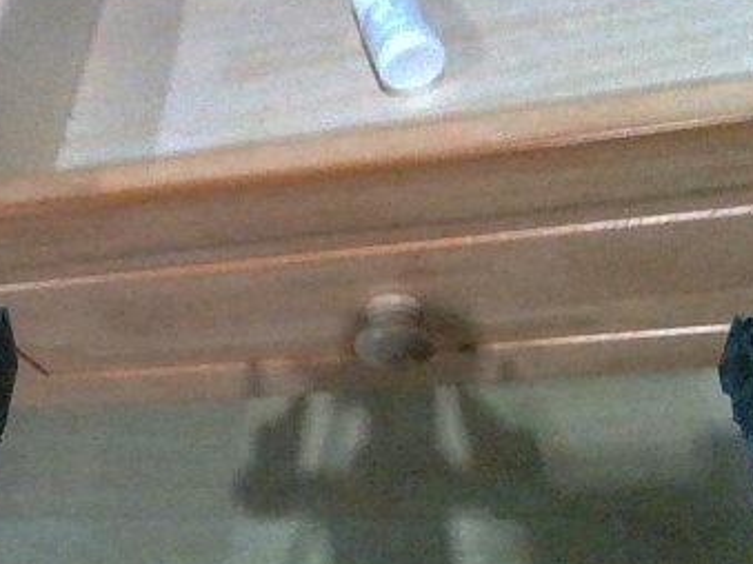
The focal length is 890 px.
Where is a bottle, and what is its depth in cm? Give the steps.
Location: (398, 29)
Opposite edges: (364, 46), (425, 15)
Size in the image = sqrt((425 - 364)^2 + (46 - 15)^2) = 68 px
Actual size ≈ 3.0 cm
Distance from the camera = focal length * actual size / size in the image = 890 * 3.0 / 68 = 39.3 cm
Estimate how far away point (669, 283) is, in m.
0.275
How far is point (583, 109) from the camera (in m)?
0.229
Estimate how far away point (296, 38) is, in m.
0.436
